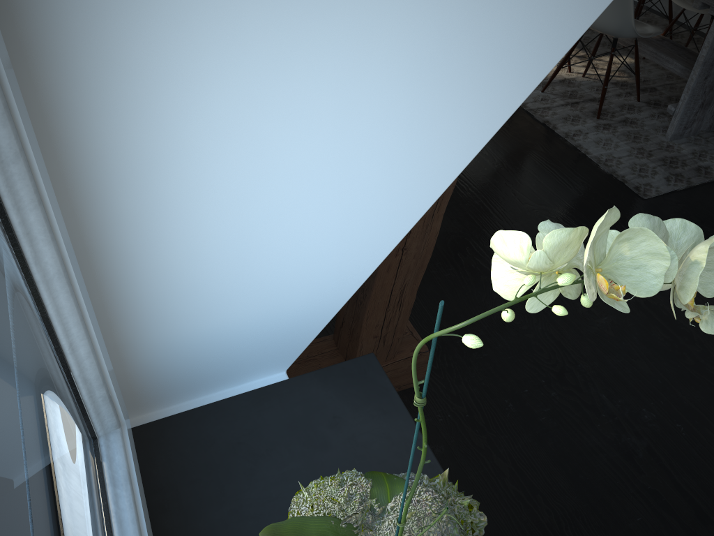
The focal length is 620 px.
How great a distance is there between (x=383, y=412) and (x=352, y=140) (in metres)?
0.33

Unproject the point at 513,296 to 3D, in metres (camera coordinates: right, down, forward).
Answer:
(0.08, 0.01, 0.32)

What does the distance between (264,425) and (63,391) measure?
3.88m

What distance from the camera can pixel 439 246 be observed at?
8.19 ft

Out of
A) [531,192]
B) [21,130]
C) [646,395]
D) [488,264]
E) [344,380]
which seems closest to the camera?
[21,130]

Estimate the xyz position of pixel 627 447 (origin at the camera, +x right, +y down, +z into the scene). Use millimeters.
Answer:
(799, 531, 1828)

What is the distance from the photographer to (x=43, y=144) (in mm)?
480

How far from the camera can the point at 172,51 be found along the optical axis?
477 mm

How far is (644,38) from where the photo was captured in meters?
3.66

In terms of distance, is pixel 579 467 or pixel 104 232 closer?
pixel 104 232

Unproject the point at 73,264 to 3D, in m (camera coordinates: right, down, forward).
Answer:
(-0.22, 0.00, 0.48)

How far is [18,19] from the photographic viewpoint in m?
0.42

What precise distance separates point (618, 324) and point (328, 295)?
5.84ft

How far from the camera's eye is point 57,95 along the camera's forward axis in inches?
18.2

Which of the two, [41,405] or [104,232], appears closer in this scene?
[104,232]

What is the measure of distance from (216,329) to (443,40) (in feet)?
1.25

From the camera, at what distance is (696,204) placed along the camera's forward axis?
2812mm

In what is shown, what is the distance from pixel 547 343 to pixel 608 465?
0.47 meters

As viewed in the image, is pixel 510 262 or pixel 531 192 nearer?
pixel 510 262

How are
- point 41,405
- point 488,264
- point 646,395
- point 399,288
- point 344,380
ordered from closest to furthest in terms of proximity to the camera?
point 344,380 < point 399,288 < point 646,395 < point 488,264 < point 41,405

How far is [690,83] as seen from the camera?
119 inches

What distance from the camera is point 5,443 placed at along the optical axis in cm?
460

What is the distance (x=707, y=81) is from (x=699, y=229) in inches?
127
